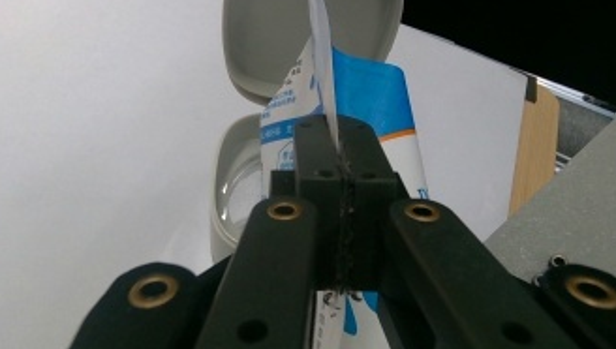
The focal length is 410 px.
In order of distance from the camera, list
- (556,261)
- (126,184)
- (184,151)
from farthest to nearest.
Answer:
1. (184,151)
2. (126,184)
3. (556,261)

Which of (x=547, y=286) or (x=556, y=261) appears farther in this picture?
(x=556, y=261)

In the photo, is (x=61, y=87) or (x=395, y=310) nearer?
(x=395, y=310)

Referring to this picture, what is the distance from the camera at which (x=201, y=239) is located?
0.873 ft

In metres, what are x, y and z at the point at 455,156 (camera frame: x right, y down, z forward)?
(0.125, -0.015, 0.347)

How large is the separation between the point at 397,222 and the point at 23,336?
23.3 cm

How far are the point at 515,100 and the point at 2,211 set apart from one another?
437 mm

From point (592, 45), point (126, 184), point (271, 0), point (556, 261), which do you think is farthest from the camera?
point (592, 45)

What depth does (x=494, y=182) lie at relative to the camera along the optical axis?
13.30 inches

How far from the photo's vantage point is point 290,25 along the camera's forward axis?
0.580 ft

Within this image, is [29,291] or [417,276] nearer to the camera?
[417,276]

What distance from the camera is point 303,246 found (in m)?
0.068

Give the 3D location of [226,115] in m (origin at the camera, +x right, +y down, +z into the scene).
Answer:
(-0.066, -0.048, 0.330)

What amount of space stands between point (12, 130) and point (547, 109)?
1.610ft

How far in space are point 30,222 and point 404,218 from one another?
0.855ft

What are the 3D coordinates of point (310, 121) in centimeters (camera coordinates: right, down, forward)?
(0.1, -1.6, 12.2)

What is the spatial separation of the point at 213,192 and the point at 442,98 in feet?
0.941

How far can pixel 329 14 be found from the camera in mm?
173

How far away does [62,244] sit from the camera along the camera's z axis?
248 mm

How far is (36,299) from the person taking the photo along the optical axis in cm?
22.8

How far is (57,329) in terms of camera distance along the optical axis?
0.727 feet

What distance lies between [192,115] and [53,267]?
145mm

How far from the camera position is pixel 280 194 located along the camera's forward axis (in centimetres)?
9.3
